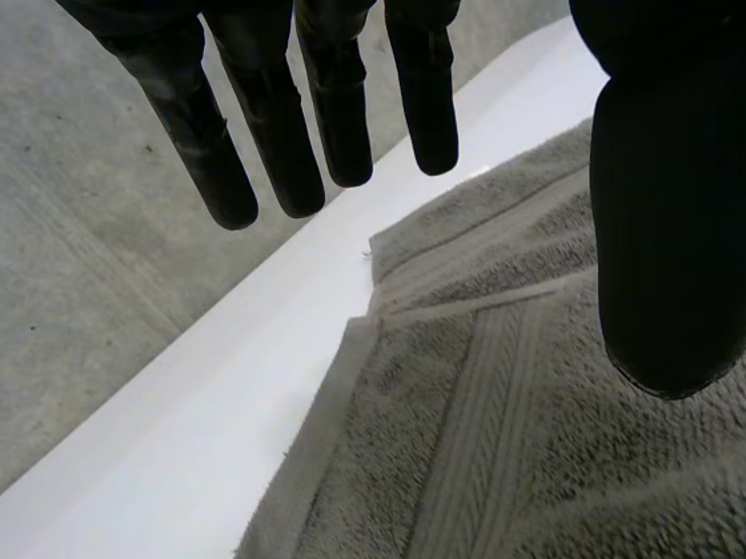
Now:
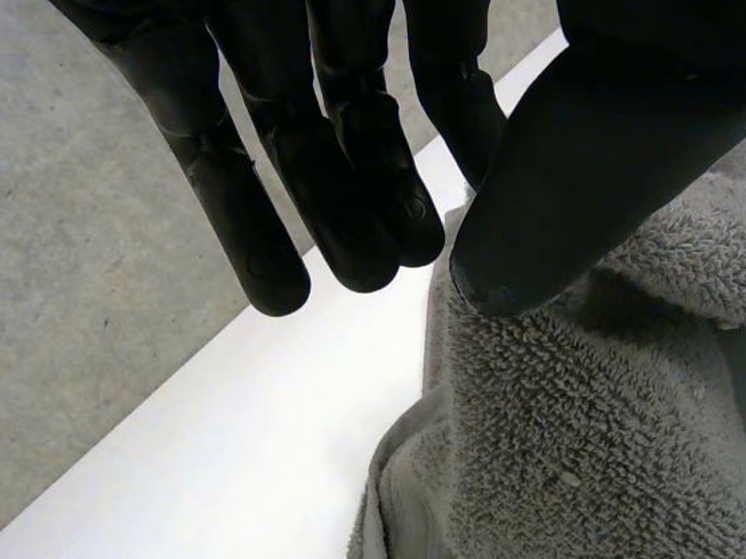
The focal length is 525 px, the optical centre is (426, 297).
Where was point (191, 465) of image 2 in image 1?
out of view
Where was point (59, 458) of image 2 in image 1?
out of view
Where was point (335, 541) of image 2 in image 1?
out of view
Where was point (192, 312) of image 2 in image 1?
[17, 412]
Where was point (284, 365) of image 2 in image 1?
[129, 487]
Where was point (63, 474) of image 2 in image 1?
out of view
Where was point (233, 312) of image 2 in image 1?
[88, 407]
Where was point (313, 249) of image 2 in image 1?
[209, 312]
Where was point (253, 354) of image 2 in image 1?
[93, 472]
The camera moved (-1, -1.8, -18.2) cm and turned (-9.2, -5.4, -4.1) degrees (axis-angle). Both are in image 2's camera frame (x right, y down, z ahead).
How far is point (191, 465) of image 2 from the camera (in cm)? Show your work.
In image 1: out of view, so can't triangulate
Depth by eye ~ 46.8 cm
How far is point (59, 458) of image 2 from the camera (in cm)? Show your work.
In image 1: out of view, so can't triangulate
Depth by eye ~ 60.6 cm
